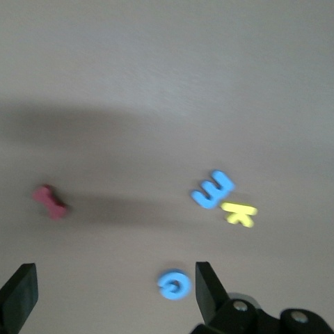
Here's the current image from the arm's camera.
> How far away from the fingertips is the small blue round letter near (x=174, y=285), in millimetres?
~127 millimetres
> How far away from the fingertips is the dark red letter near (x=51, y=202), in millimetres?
~103 millimetres
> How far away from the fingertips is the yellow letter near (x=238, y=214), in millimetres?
~140 millimetres
